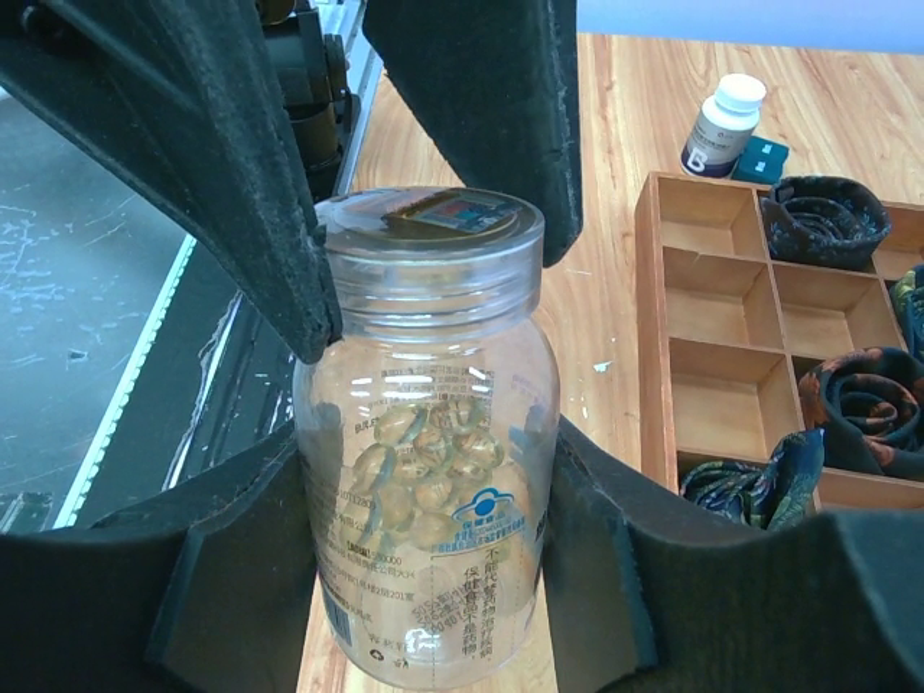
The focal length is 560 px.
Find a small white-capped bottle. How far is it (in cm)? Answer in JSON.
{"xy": [722, 130], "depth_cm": 49.6}
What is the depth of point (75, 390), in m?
0.401
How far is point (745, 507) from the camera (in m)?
0.309
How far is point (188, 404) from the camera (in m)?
0.398
